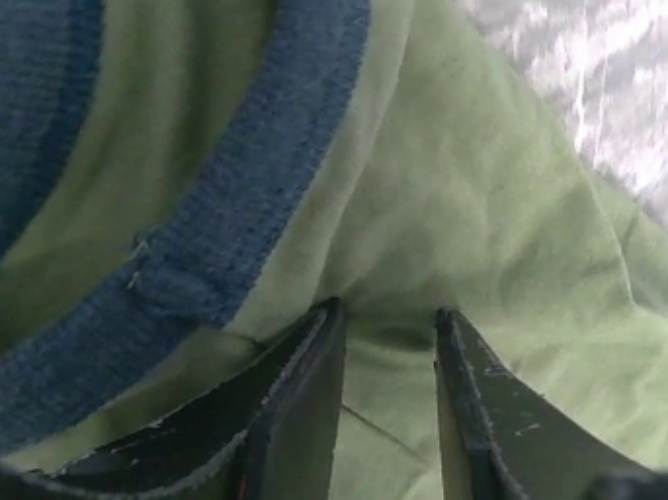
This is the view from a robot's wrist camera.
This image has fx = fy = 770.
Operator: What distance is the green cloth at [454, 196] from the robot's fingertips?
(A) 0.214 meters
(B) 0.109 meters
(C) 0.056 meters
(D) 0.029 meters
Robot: D
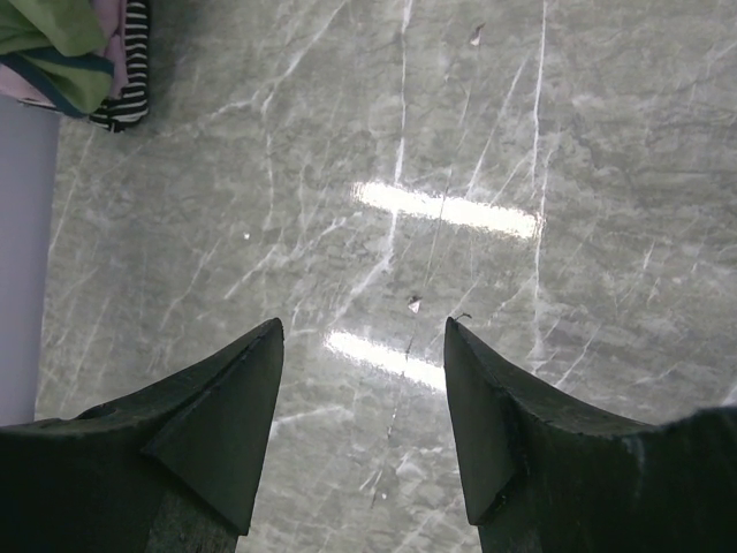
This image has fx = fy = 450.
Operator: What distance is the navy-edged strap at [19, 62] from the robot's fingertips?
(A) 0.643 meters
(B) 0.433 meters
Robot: B
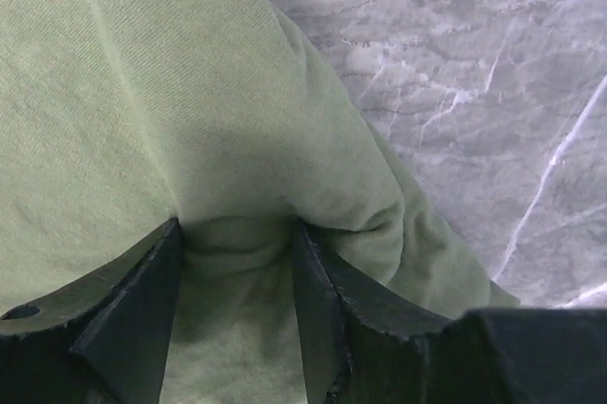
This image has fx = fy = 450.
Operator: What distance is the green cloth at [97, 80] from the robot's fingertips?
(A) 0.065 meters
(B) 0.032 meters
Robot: A
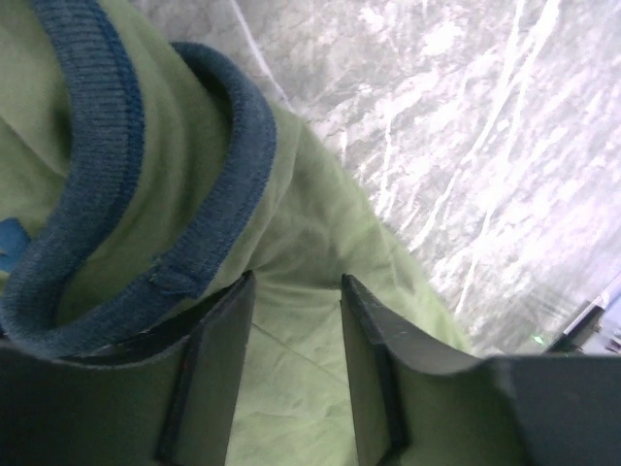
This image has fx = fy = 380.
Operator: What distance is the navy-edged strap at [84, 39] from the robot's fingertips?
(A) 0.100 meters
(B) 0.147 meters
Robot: A
